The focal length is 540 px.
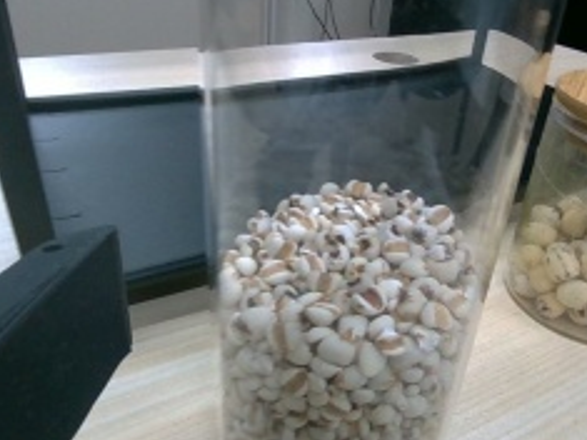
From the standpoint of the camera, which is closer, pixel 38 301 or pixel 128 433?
pixel 38 301

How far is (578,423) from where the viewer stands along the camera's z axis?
164 millimetres

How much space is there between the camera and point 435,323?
4.00 inches

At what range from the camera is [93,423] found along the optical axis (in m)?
0.160

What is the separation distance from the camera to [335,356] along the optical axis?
4.02 inches

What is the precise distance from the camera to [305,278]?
0.319ft

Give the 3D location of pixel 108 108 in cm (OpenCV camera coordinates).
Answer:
(-11.9, -7.2, 36.0)

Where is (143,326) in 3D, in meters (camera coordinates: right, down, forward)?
(-0.052, 0.037, 0.197)

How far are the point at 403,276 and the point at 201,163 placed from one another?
0.719ft

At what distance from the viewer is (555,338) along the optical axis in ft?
0.651

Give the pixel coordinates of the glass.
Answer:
(378, 316)

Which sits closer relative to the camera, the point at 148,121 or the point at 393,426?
the point at 393,426

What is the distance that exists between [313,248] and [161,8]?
6.265 ft

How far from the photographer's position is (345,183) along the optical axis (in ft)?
0.289

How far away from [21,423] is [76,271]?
2.0 cm

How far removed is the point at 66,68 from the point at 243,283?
17.21 inches

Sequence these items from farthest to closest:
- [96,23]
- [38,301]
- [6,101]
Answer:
[96,23]
[6,101]
[38,301]

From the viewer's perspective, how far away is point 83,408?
8.1cm
